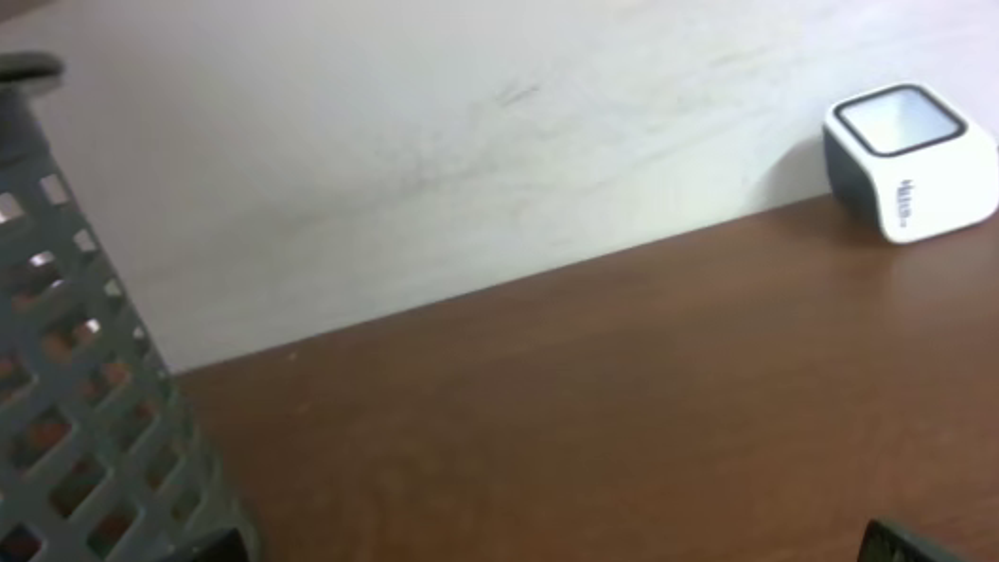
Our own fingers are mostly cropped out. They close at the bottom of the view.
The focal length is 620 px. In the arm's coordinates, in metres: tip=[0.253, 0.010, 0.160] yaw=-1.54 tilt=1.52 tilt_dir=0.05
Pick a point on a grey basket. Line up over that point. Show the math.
Grey basket: pixel (87, 475)
Spot straight below the gripper: below the image
Error right in the image: about -0.185 m
Error up in the image: about 0.101 m
Image right, in the arm's axes = (cos(yaw), sin(yaw)) = (cos(-1.54), sin(-1.54)) = (0.031, -1.000)
Image up, in the arm's axes = (-sin(yaw), cos(yaw)) = (1.000, 0.031)
Move = error right * image right + error up * image up = -0.185 * (0.031, -1.000) + 0.101 * (1.000, 0.031) = (0.095, 0.188) m
Goal = tip + move = (0.253, 0.010) + (0.095, 0.188) = (0.348, 0.198) m
Distance to move = sqrt(0.095^2 + 0.188^2) = 0.211 m
Already lined up (within 0.02 m)? 0.211 >= 0.02, so no
